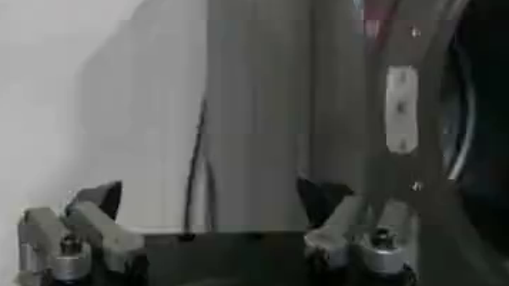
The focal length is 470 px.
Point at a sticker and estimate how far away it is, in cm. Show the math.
Location: (402, 74)
Edges: (400, 153), (402, 67)
Size in pixels = √((402 - 400)² + (153 - 67)²) = 86 px
True size ≈ 8.5 cm
Distance = focal length · true size / size in pixels = 470 · 8.5 / 86 = 46.5 cm
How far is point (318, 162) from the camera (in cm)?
46.7
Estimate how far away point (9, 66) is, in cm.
104.6
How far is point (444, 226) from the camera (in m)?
0.476
